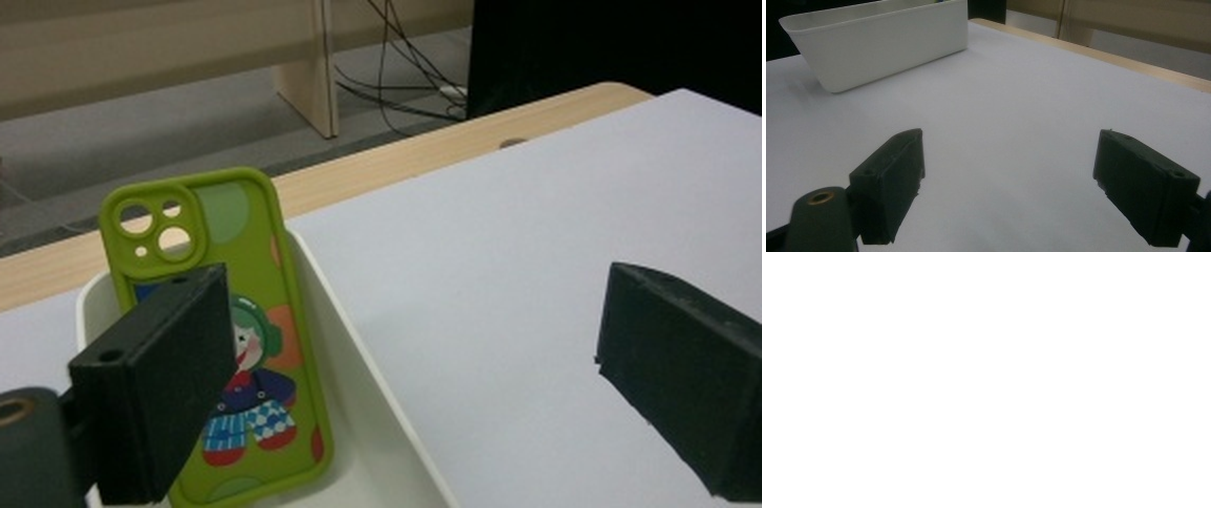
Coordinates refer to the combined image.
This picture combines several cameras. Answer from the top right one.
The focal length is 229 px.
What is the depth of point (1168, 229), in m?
0.072
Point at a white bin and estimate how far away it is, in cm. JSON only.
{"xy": [886, 36], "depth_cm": 36.1}
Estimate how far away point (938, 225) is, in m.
0.186
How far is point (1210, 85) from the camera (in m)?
0.365
